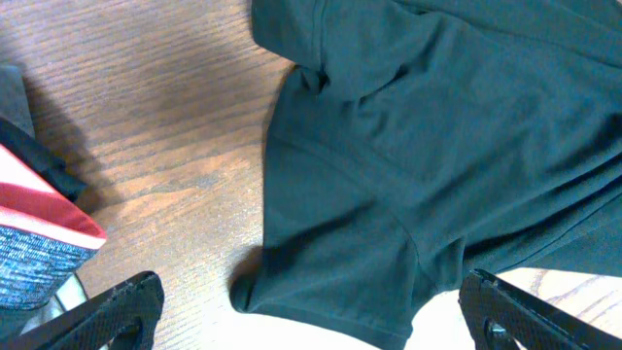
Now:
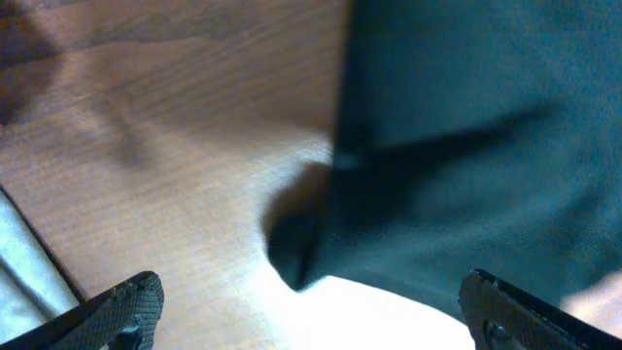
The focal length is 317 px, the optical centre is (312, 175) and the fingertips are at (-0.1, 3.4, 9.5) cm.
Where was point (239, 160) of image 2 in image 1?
[213, 248]
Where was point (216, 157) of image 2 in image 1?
[200, 248]
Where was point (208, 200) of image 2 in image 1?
[196, 274]
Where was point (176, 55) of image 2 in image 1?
[181, 197]
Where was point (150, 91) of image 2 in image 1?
[166, 216]
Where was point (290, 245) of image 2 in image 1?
[241, 287]
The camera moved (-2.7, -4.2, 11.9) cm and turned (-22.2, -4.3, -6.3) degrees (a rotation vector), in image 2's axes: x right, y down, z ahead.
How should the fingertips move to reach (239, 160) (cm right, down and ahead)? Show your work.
Same point in image 1: (213, 248)
Lens distortion: small
Corrected for the turn = (213, 248) rotated by (22.2, 4.3, 6.3) degrees = (239, 114)
Disparity in y = 114 - 160 = -46 px
Pixels from centre = 114 - 175 = -61 px
Depth = (focal length * move down - pixels from centre * move ahead) / disparity = (317 * (-4.2) - (-61) * 11.9) / (-46) = (-1331.4 - (-725.9)) / (-46) = -605.5 / (-46) = 13.2 cm
Right of the camera = (x - centre x) * depth / focal length = (239 - 312) * 13.2 / 317 = -3.0 cm
Down from the camera = (y - centre y) * depth / focal length = (160 - 175) * 13.2 / 317 = -0.6 cm
From the fingertips = (right, down, depth) - fingertips = (-3.0, -0.6, 13.2) - (-0.1, 3.4, 9.5) = (-2.9, -4.0, 3.7) cm
Between the fingers? no
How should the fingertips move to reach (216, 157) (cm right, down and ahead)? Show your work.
Same point in image 1: (200, 248)
Lens distortion: small
Corrected for the turn = (200, 248) rotated by (22.2, 4.3, 6.3) degrees = (227, 112)
Disparity in y = 112 - 157 = -45 px
Pixels from centre = 112 - 175 = -63 px
Depth = (focal length * move down - pixels from centre * move ahead) / disparity = (317 * (-4.2) - (-63) * 11.9) / (-45) = (-1331.4 - (-749.7)) / (-45) = -581.7 / (-45) = 12.9 cm
Right of the camera = (x - centre x) * depth / focal length = (216 - 312) * 12.9 / 317 = -3.9 cm
Down from the camera = (y - centre y) * depth / focal length = (157 - 175) * 12.9 / 317 = -0.7 cm
From the fingertips = (right, down, depth) - fingertips = (-3.9, -0.7, 12.9) - (-0.1, 3.4, 9.5) = (-3.8, -4.1, 3.4) cm
Between the fingers? no
